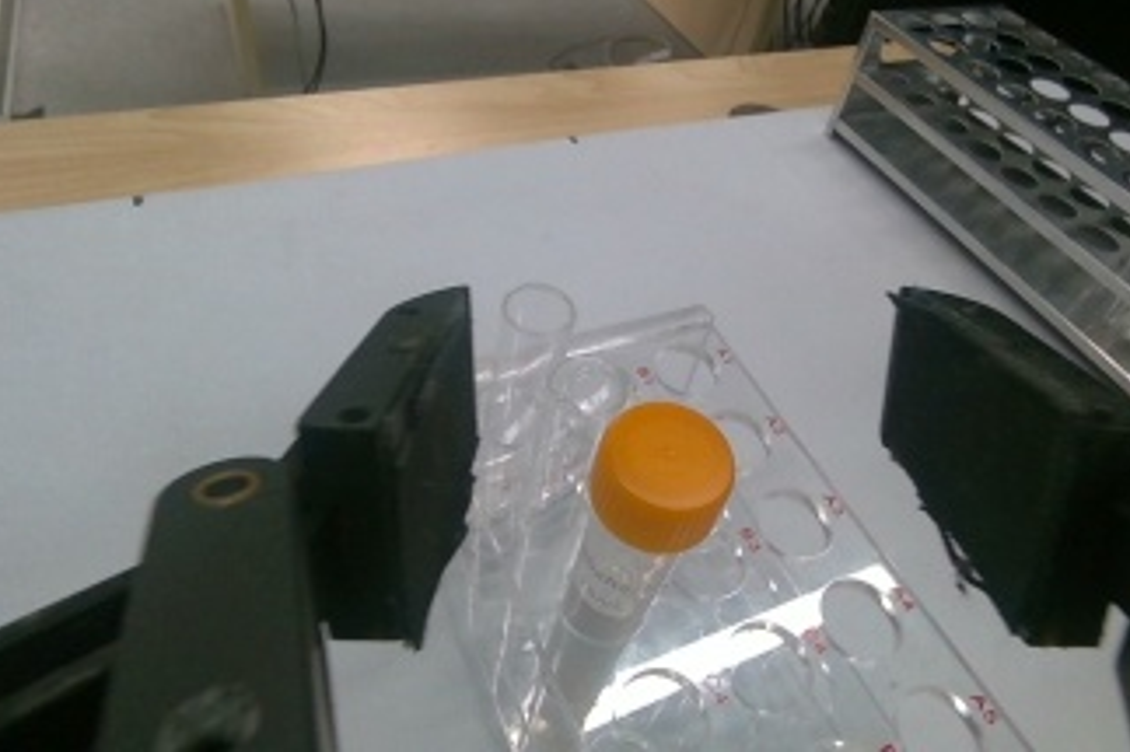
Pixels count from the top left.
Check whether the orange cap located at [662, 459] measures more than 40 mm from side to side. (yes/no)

No.

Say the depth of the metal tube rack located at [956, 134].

37.2 cm.

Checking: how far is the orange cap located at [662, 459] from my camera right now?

11.1 cm.

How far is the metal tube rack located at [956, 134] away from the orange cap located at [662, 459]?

33.0 cm.

